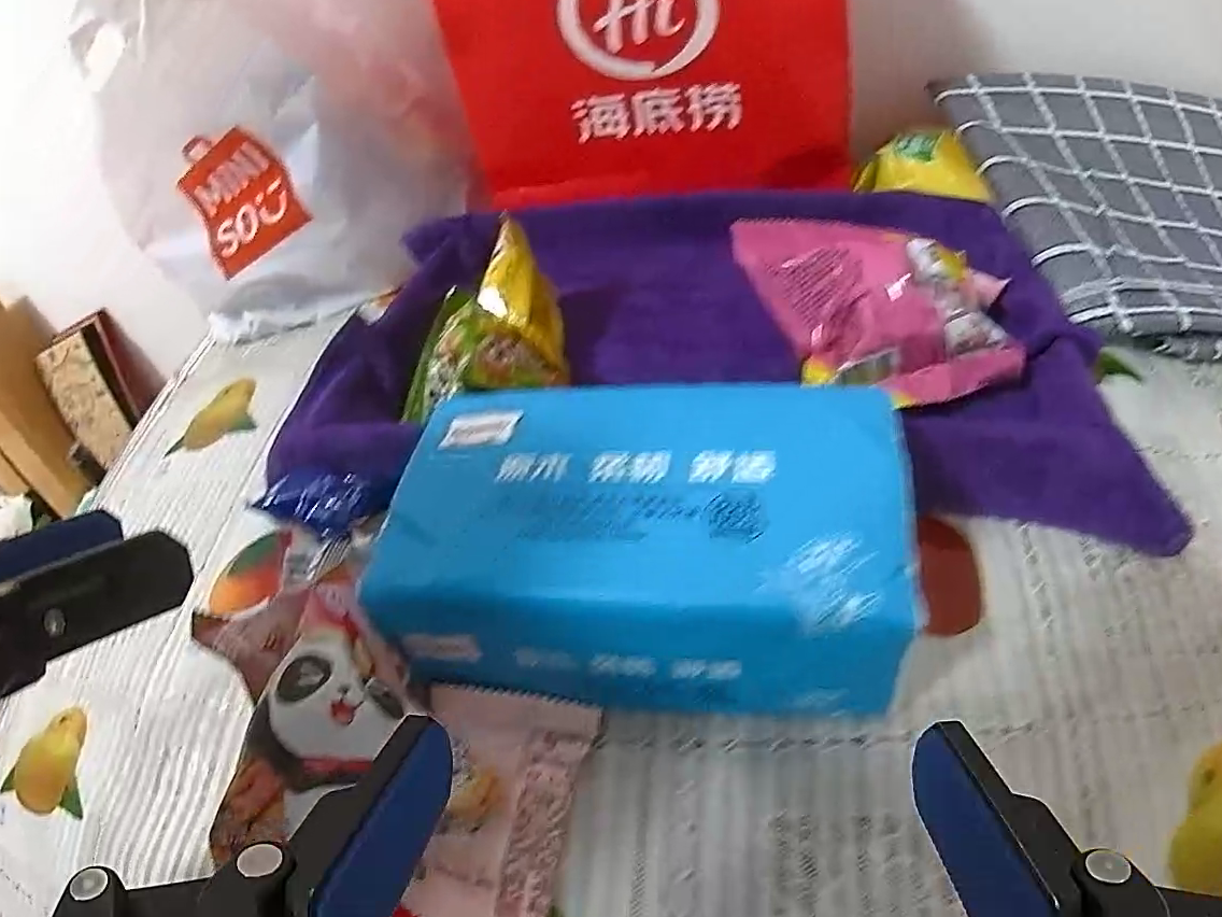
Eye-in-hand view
Checking the grey checked cloth at (1179, 226) against the blue tissue pack at (653, 547), the farther from the camera turns out to be the grey checked cloth.
The blue tissue pack at (653, 547) is roughly 9.7 centimeters across.
A straight line from the purple cloth at (658, 304) to the blue tissue pack at (653, 547) would be 21.2 centimeters long.
As the crow flies, the red paper bag at (641, 2) to the grey checked cloth at (1179, 226) is 34.7 centimeters.
